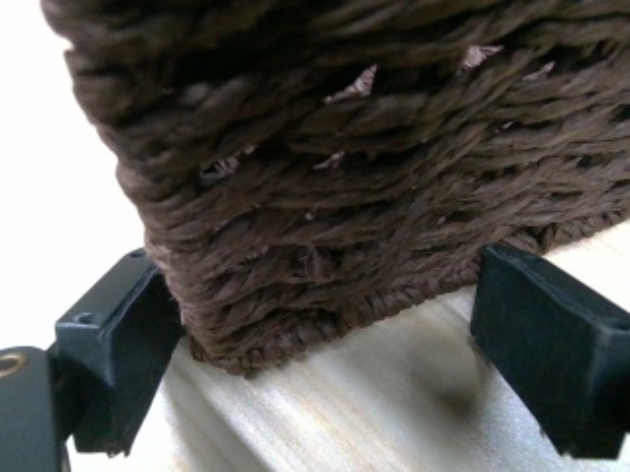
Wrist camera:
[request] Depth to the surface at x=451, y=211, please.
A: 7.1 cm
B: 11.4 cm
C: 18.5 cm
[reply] A
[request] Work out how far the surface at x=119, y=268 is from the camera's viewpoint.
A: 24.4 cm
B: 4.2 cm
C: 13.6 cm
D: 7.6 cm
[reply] D
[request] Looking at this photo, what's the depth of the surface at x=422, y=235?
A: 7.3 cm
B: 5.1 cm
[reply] A
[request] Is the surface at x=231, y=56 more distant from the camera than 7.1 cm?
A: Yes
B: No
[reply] B
